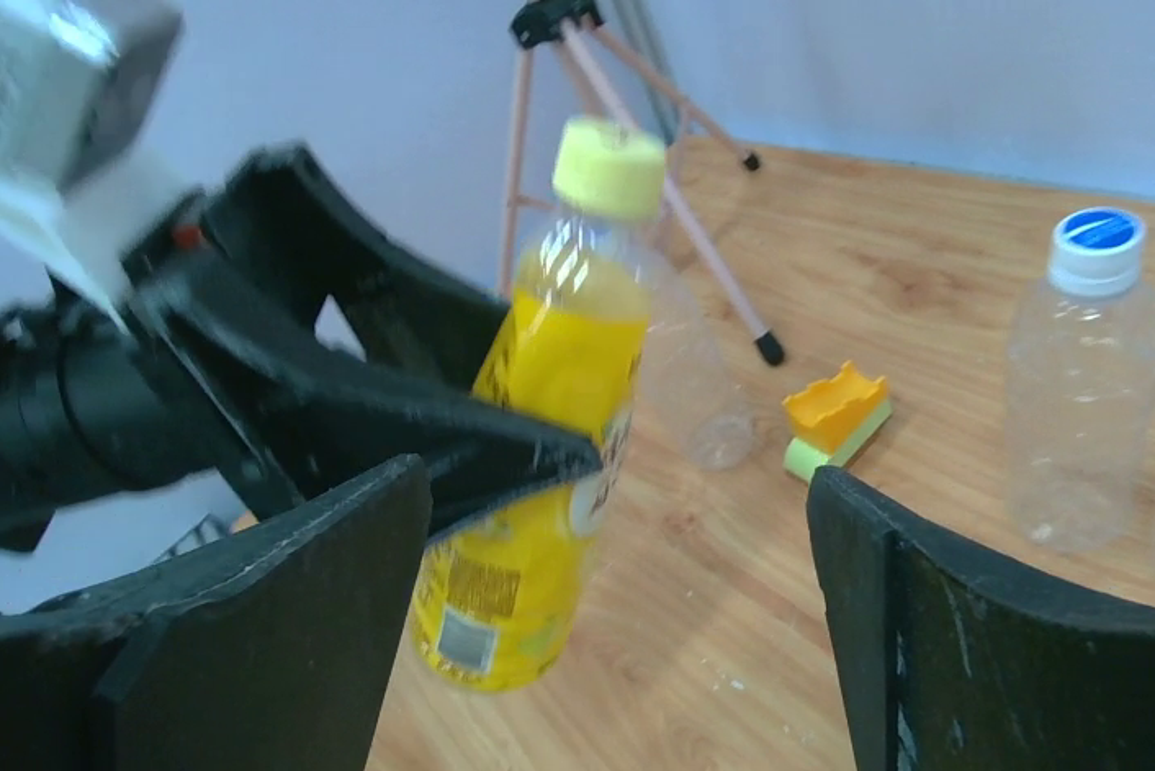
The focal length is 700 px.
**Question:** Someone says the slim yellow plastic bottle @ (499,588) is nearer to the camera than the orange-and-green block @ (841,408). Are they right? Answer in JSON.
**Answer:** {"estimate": "yes"}

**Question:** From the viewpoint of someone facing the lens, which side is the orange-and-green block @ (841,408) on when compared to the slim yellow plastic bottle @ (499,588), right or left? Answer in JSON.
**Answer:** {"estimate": "left"}

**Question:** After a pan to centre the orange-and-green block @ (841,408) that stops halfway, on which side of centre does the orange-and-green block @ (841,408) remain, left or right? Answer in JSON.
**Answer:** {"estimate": "right"}

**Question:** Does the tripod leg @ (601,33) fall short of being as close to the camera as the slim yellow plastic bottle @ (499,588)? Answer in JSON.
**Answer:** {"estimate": "yes"}

